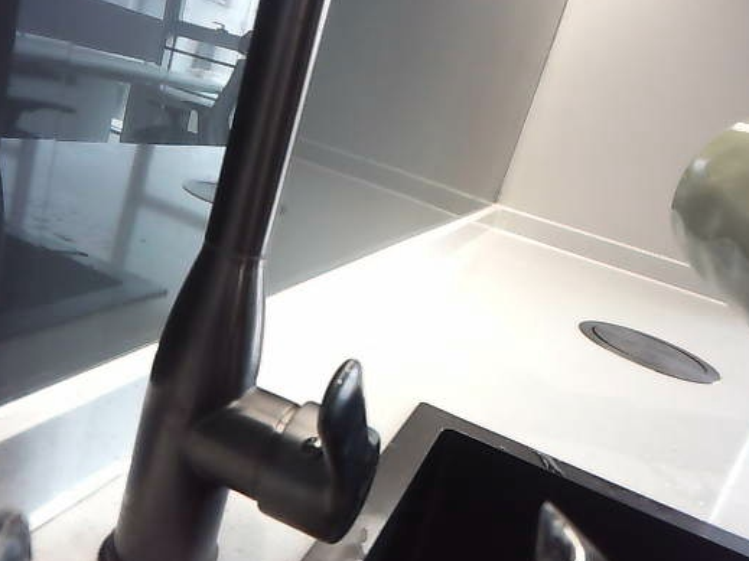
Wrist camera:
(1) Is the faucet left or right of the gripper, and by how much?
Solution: 1.5 inches to the left
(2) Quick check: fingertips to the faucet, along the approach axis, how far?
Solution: About 4.5 inches
